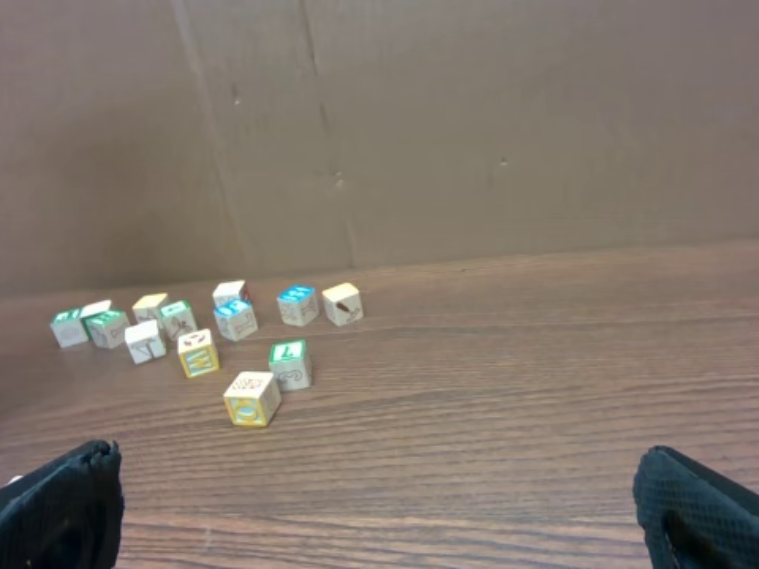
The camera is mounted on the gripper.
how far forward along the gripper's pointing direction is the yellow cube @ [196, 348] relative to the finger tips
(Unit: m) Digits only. 0.330
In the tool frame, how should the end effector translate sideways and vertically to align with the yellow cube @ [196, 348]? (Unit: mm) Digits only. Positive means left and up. +180, -179
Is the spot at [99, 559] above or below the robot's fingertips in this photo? below
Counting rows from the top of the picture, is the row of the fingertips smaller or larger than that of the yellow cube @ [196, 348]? larger
